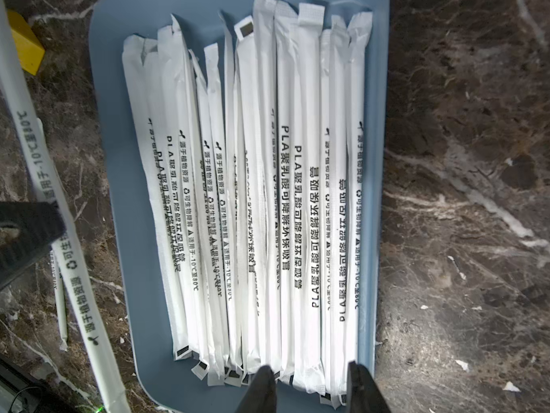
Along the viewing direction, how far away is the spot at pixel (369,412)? 2.5 in
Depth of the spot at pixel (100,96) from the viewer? 7.9 in
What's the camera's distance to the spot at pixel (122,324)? 11.7 in
